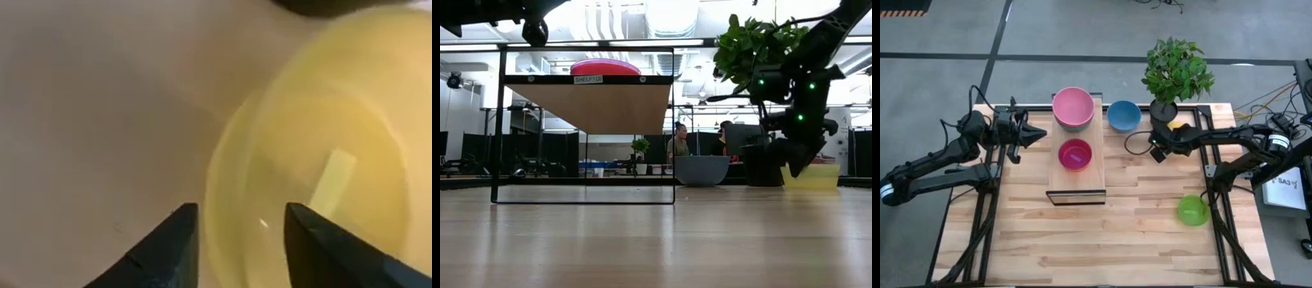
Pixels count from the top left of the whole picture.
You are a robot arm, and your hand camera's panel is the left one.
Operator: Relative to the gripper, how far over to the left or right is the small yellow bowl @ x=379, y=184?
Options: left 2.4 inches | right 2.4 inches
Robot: right 2.4 inches
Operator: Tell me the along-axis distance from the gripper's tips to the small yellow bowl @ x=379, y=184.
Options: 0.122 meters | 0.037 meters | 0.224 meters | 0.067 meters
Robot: 0.067 meters
